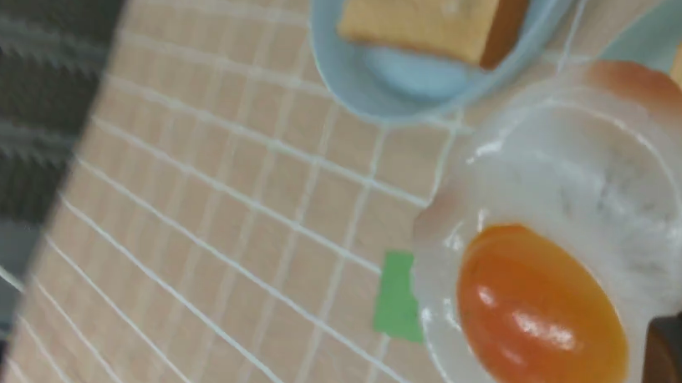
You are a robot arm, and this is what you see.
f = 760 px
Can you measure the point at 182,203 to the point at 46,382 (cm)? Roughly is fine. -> 24 centimeters
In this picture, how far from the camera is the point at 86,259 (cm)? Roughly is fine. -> 67 centimeters
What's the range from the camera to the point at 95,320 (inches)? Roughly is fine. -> 25 inches
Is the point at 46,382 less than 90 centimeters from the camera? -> yes
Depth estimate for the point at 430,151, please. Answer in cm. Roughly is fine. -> 36 centimeters
